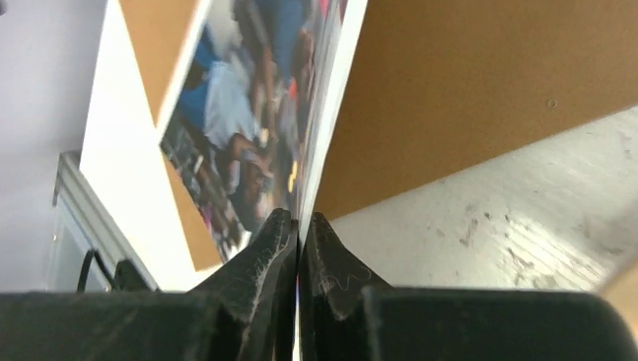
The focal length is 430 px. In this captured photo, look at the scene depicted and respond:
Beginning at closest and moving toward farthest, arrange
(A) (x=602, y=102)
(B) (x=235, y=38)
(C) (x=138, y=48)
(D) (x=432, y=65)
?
(A) (x=602, y=102), (D) (x=432, y=65), (B) (x=235, y=38), (C) (x=138, y=48)

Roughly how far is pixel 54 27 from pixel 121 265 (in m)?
0.27

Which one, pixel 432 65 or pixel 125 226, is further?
pixel 125 226

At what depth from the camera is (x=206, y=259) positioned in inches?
14.50

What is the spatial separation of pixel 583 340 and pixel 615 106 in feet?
0.58

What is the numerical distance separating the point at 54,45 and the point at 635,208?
536 mm

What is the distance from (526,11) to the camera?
187mm

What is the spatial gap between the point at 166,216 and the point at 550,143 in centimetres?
33.5

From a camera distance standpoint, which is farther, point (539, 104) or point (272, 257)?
point (539, 104)

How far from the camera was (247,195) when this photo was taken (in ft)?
1.04

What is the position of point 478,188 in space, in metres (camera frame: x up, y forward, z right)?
(-0.004, 0.214, 0.079)

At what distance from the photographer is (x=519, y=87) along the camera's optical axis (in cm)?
19.3

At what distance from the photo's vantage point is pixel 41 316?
3.2 centimetres

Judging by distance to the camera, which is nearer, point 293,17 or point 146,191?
point 293,17

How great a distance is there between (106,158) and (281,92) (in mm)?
296

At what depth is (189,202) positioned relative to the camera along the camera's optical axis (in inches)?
14.77

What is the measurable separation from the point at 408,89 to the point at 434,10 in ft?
0.14

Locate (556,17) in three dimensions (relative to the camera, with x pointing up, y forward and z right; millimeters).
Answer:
(69, 180, 100)

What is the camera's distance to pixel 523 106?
0.635 feet

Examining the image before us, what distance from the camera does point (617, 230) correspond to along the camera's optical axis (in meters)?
0.18

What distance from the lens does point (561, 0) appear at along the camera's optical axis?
0.18 meters

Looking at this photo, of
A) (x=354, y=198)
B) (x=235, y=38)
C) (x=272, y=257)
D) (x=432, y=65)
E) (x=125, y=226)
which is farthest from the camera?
(x=125, y=226)

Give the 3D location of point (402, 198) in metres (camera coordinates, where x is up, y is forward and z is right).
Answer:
(-0.010, 0.242, 0.047)
